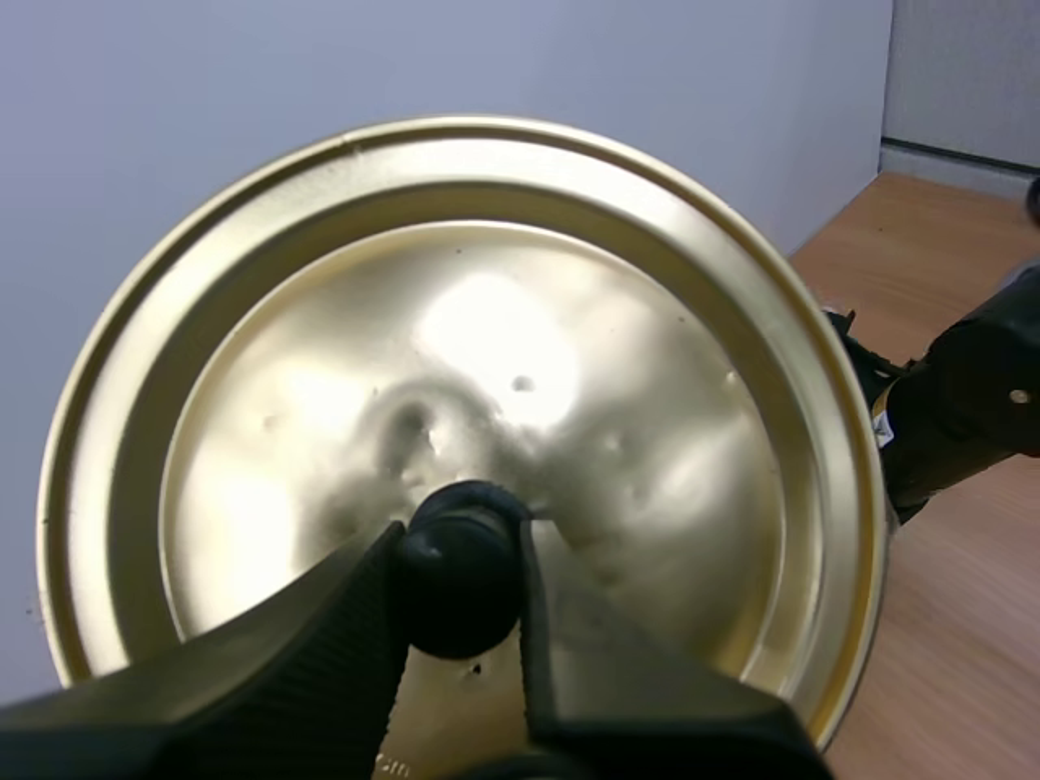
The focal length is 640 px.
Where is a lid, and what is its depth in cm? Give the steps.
Pixel: (424, 304)
Edge pixels: (69, 382), (874, 448)
Size in the image = √((874 - 69)² + (448 - 382)²) = 808 px
Real size ≈ 17.3 cm
Depth = focal length × real size / size in the image = 640 × 17.3 / 808 = 13.7 cm
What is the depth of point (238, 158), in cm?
32.3
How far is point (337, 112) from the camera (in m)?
0.344
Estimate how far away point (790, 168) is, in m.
0.627
